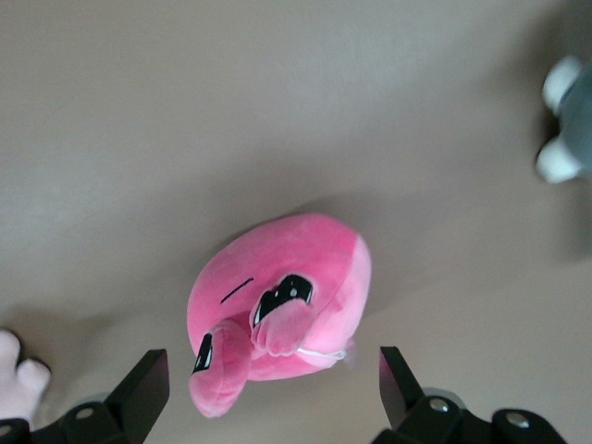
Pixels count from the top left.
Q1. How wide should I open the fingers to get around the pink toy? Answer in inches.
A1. Roughly 6.8 inches.

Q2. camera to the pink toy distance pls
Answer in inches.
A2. Roughly 8.8 inches.

